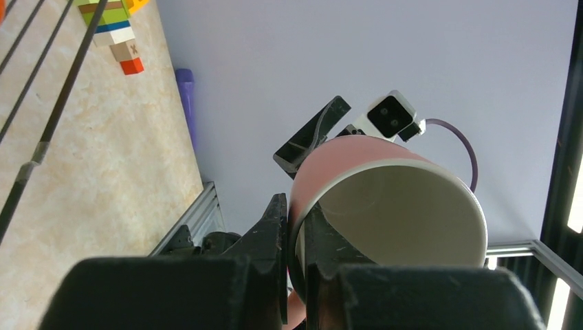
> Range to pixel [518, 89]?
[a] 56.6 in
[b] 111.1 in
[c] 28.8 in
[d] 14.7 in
c
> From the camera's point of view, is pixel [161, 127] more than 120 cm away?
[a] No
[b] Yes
a
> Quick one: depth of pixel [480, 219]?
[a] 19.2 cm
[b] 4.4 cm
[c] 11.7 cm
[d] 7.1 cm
c
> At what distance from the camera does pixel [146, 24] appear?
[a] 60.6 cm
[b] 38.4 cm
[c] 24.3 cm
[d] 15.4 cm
a
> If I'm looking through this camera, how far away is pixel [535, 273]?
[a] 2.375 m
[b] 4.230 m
a
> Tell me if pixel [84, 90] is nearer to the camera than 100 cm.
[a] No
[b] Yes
b
